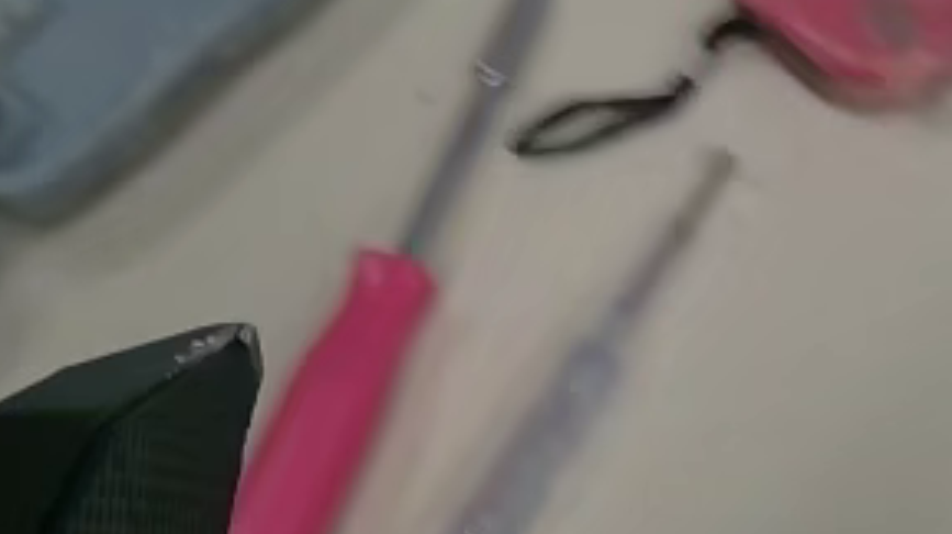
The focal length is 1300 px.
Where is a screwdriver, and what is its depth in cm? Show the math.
Position in the image: (311, 456)
Edges: (343, 296), (418, 331)
Span in the image = sqrt((418 - 343)**2 + (331 - 296)**2) = 83 px
Physical span ~ 1.7 cm
Depth = focal length * physical span / span in the image = 1300 * 1.7 / 83 = 26.6 cm
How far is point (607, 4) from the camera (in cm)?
32.1
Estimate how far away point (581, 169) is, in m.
0.30
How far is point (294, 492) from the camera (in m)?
0.25
